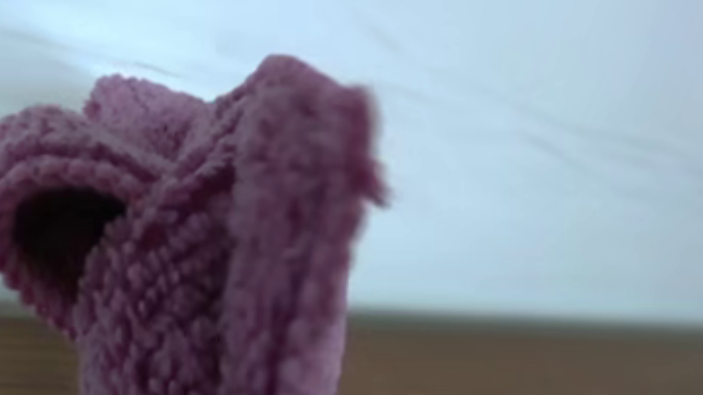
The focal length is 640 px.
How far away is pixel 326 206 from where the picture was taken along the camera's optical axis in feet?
0.201

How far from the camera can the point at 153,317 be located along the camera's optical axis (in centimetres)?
6.8

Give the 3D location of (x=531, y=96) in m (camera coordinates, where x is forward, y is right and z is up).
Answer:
(0.342, 0.089, 0.051)

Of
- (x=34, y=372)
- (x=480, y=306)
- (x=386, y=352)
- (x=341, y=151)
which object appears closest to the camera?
(x=341, y=151)

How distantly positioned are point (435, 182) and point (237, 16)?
0.531 feet

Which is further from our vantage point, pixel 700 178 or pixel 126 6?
pixel 700 178

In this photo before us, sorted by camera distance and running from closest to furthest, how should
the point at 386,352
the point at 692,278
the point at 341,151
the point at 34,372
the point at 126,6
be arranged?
the point at 341,151
the point at 126,6
the point at 34,372
the point at 386,352
the point at 692,278

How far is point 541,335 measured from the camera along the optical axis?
1.673 ft

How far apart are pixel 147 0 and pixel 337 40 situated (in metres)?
0.083

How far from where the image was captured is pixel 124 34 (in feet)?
0.811

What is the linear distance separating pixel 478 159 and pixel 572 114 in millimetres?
52

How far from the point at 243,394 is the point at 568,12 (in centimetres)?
28.6

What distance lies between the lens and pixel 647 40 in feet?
1.096

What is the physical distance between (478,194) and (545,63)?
3.63 inches

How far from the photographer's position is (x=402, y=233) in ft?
1.312

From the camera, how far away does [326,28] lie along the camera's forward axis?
0.274m

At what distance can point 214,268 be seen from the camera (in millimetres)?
67

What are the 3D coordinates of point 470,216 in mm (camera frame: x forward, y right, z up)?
(405, 71, -12)

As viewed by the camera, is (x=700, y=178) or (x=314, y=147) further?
(x=700, y=178)

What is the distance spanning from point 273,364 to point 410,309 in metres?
0.411

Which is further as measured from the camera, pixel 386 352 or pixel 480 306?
pixel 480 306

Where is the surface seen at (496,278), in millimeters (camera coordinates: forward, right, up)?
(470, 100, -58)

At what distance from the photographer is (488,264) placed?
17.87 inches
